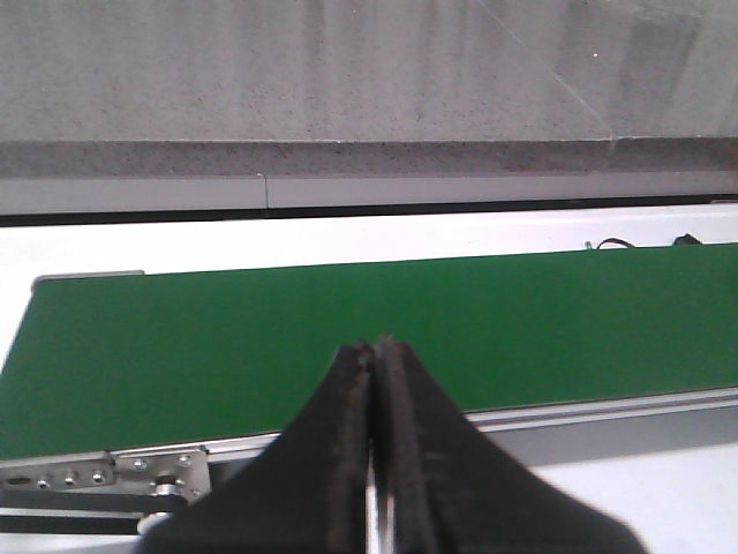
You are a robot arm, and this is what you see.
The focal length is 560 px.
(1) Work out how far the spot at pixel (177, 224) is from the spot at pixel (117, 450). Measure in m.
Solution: Around 0.32 meters, point to point.
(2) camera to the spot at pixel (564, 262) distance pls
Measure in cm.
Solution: I'd say 48 centimeters.
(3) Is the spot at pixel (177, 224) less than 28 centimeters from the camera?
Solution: No
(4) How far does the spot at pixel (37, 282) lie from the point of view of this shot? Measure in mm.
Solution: Approximately 418 millimeters.
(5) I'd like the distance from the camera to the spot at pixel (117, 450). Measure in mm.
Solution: 319 millimeters or so.
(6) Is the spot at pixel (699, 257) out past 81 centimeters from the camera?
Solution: No
